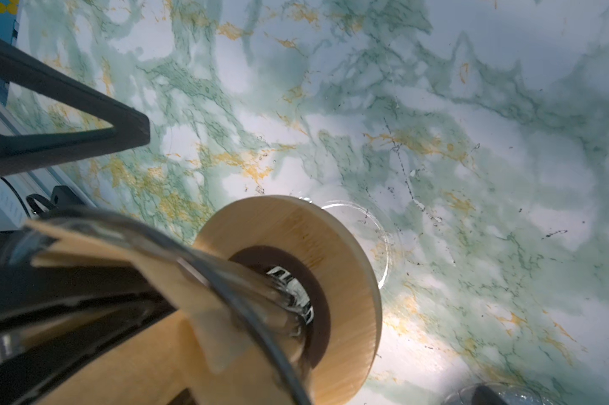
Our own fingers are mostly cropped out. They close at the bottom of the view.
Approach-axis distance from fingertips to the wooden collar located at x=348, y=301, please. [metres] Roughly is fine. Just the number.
0.03
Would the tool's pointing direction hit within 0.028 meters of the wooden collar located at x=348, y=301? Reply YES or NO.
YES.
